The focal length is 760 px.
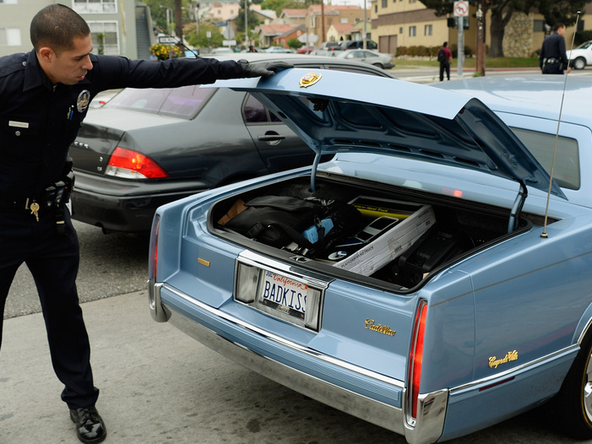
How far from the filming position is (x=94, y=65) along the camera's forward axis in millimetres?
3293

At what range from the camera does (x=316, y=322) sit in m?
3.06

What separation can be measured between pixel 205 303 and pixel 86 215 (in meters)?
2.76

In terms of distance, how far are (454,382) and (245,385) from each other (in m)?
1.67

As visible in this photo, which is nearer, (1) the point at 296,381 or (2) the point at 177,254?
(1) the point at 296,381

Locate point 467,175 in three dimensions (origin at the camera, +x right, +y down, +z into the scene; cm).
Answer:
(85, -23, 373)

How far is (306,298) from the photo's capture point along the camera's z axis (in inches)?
122

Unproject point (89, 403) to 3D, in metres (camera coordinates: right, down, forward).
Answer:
(-0.96, 0.85, 3.59)

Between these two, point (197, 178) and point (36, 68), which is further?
point (197, 178)

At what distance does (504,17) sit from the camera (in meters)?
52.3

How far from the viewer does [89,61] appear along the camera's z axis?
3058mm

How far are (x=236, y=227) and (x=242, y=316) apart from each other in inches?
23.1

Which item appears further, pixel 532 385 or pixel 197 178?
pixel 197 178

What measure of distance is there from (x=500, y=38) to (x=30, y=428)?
50525 mm

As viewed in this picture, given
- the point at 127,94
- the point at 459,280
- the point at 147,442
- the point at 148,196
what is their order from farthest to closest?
the point at 127,94 > the point at 148,196 > the point at 147,442 > the point at 459,280

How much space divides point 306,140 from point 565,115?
136 cm

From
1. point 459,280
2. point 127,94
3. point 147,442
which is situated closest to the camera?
point 459,280

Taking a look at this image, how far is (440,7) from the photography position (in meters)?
47.7

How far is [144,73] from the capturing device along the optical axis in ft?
11.4

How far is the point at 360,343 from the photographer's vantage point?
2.89 meters

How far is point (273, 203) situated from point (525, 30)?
56447mm

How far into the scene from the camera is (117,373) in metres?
4.26

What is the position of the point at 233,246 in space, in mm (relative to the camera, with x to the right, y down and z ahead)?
(-284, 115, 3513)
